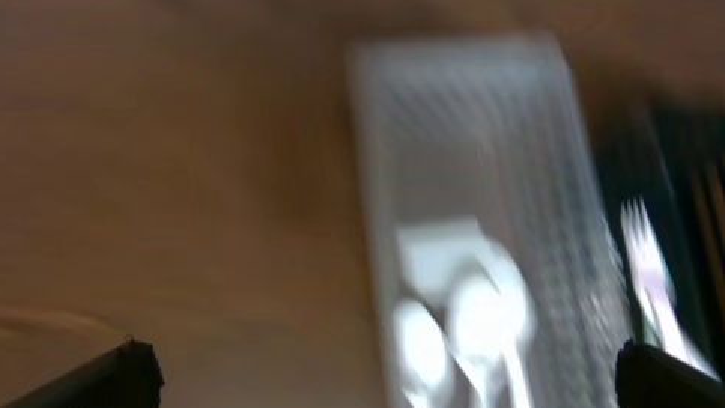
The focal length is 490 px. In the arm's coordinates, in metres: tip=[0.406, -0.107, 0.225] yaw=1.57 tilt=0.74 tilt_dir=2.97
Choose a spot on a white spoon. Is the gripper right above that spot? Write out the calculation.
White spoon: pixel (424, 360)
Spot straight below the gripper: (323, 343)
Gap right in the image ≈ 0.067 m
Gap up in the image ≈ -0.010 m
Image right, in the arm's axes = (cos(yaw), sin(yaw)) = (cos(1.57), sin(1.57)) = (0.001, 1.000)
Image up, in the arm's axes = (-sin(yaw), cos(yaw)) = (-1.000, 0.001)
Move = gap right * image right + gap up * image up = 0.067 * (0.001, 1.000) + (-0.010) * (-1.000, 0.001) = (0.010, 0.067) m
New position = tip + move = (0.406, -0.107) + (0.010, 0.067) = (0.416, -0.040) m
Distance to move = sqrt(0.010^2 + 0.067^2) = 0.068 m
Lined up (within 0.02 m)? 0.068 >= 0.02, so no
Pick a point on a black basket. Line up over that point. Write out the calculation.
Black basket: pixel (701, 166)
Spot straight below the gripper: (323, 343)
Gap right in the image ≈ 0.255 m
Gap up in the image ≈ 0.121 m
Image right, in the arm's axes = (cos(yaw), sin(yaw)) = (cos(1.57), sin(1.57)) = (0.001, 1.000)
Image up, in the arm's axes = (-sin(yaw), cos(yaw)) = (-1.000, 0.001)
Move = gap right * image right + gap up * image up = 0.255 * (0.001, 1.000) + 0.121 * (-1.000, 0.001) = (-0.121, 0.255) m
New position = tip + move = (0.406, -0.107) + (-0.121, 0.255) = (0.285, 0.148) m
Distance to move = sqrt((-0.121)^2 + 0.255^2) = 0.282 m
Lined up before moving (within 0.02 m)? 0.282 >= 0.02, so no
